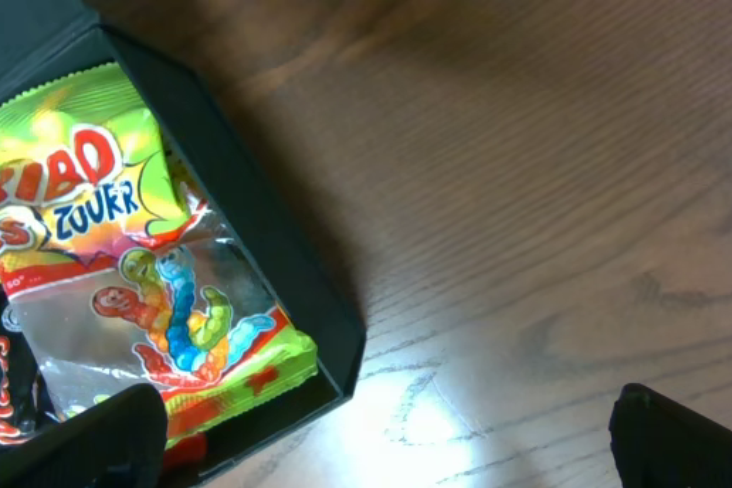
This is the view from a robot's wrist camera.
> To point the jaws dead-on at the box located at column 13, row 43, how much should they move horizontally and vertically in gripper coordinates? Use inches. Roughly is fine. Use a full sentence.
The alignment correction needed for the box located at column 13, row 43 in the gripper's frame is 6 in left and 3 in up.
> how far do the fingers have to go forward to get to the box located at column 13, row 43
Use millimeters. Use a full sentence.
The remaining forward travel before the fingers are even with the box located at column 13, row 43 is 125 mm.
